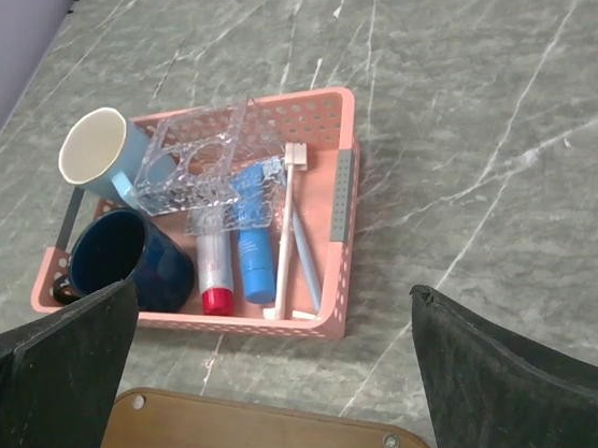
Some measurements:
camera range to the surface at (585, 259):
358 mm.
farther object (the surface at (183, 332) | the surface at (342, 331)):
The surface at (183, 332).
camera range to the surface at (265, 69):
567 mm.
distance the surface at (265, 69) to the surface at (183, 332):
324 mm.
the surface at (471, 103) depth from viewpoint:
450 mm.
more remote of the surface at (155, 204) and the surface at (6, 305):
The surface at (6, 305).
measured distance the surface at (471, 103) to the surface at (342, 331):
249 mm.
